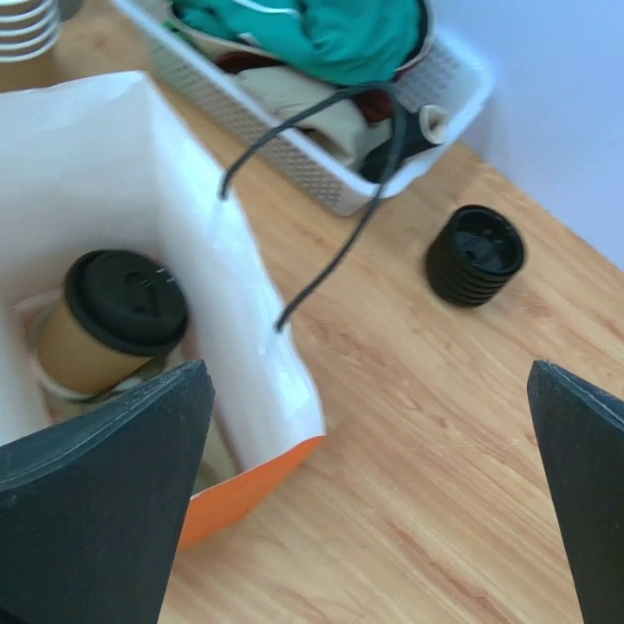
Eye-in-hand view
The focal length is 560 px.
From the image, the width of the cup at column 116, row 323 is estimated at 11.4 cm.
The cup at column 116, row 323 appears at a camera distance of 36.9 cm.
